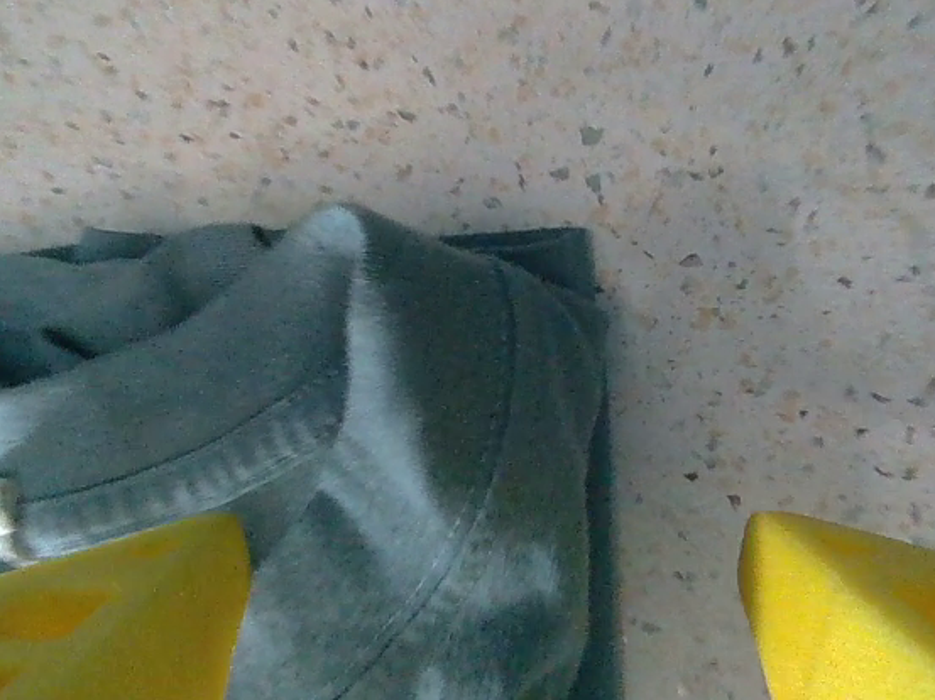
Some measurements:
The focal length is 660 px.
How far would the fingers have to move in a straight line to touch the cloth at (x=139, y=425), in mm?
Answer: 68
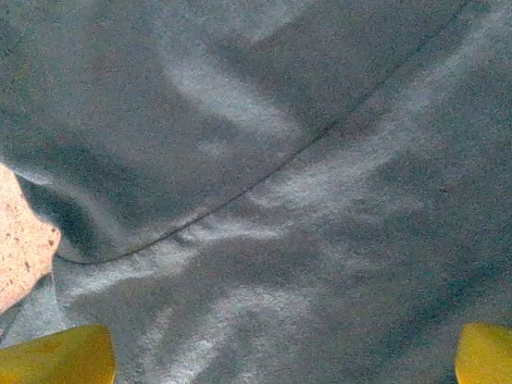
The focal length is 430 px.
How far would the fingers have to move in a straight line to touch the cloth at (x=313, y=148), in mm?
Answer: 80
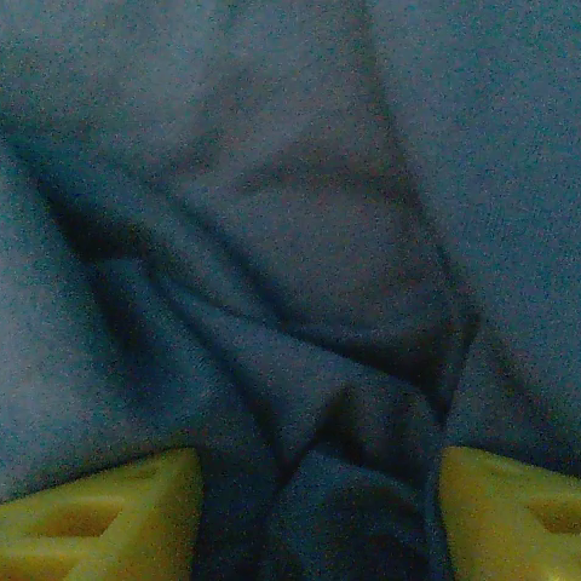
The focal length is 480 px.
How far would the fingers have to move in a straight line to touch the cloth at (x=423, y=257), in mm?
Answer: 48
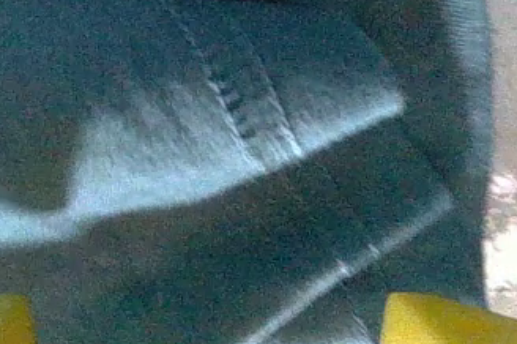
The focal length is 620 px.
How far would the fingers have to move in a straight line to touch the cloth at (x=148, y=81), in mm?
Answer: 38
